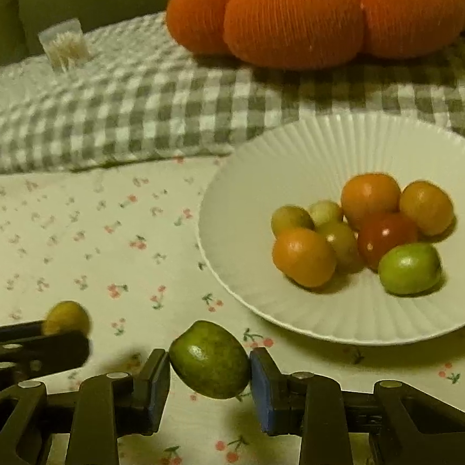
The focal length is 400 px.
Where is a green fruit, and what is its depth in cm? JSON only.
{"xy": [207, 356], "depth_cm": 12.9}
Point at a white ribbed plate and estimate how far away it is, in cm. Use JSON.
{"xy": [303, 162], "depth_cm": 29.4}
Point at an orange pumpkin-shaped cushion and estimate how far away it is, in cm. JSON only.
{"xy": [387, 1], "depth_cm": 26.3}
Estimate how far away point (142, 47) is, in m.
0.52
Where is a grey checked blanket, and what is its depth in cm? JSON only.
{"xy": [144, 101], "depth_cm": 38.9}
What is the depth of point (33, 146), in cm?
43.6
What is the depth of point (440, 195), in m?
0.21
